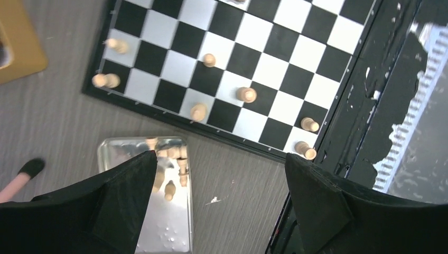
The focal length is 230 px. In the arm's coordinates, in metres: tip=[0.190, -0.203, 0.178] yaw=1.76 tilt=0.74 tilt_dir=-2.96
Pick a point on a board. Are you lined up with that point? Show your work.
Board: pixel (283, 44)
Going straight down, the gripper lands at: (220, 127)
Error right in the image ~ 0.078 m
Error up in the image ~ 0.102 m
Image right, in the arm's axes = (cos(yaw), sin(yaw)) = (cos(1.76), sin(1.76)) = (-0.188, 0.982)
Image up, in the arm's axes = (-sin(yaw), cos(yaw)) = (-0.982, -0.188)
Move = error right * image right + error up * image up = 0.078 * (-0.188, 0.982) + 0.102 * (-0.982, -0.188) = (-0.115, 0.057) m
Target = tip + move = (0.190, -0.203) + (-0.115, 0.057) = (0.075, -0.146) m
Distance to move = sqrt((-0.115)**2 + 0.057**2) = 0.128 m
Lined up (within 0.02 m)? 0.128 >= 0.02, so no
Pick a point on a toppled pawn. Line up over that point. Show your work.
Toppled pawn: pixel (103, 80)
Going straight down, the gripper lands at: (220, 127)
Error right in the image ~ -0.128 m
Error up in the image ~ 0.056 m
Image right, in the arm's axes = (cos(yaw), sin(yaw)) = (cos(1.76), sin(1.76)) = (-0.188, 0.982)
Image up, in the arm's axes = (-sin(yaw), cos(yaw)) = (-0.982, -0.188)
Move = error right * image right + error up * image up = -0.128 * (-0.188, 0.982) + 0.056 * (-0.982, -0.188) = (-0.031, -0.136) m
Target = tip + move = (0.190, -0.203) + (-0.031, -0.136) = (0.159, -0.339) m
Distance to move = sqrt((-0.031)**2 + (-0.136)**2) = 0.139 m
Lined up before moving (within 0.02 m)? 0.139 >= 0.02, so no
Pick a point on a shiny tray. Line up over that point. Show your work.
Shiny tray: pixel (165, 237)
Going straight down, the gripper lands at: (220, 127)
Error right in the image ~ -0.082 m
Error up in the image ~ -0.168 m
Image right, in the arm's axes = (cos(yaw), sin(yaw)) = (cos(1.76), sin(1.76)) = (-0.188, 0.982)
Image up, in the arm's axes = (-sin(yaw), cos(yaw)) = (-0.982, -0.188)
Move = error right * image right + error up * image up = -0.082 * (-0.188, 0.982) + (-0.168) * (-0.982, -0.188) = (0.180, -0.049) m
Target = tip + move = (0.190, -0.203) + (0.180, -0.049) = (0.370, -0.252) m
Distance to move = sqrt(0.180**2 + (-0.049)**2) = 0.187 m
Lined up before moving (within 0.02 m)? 0.187 >= 0.02, so no
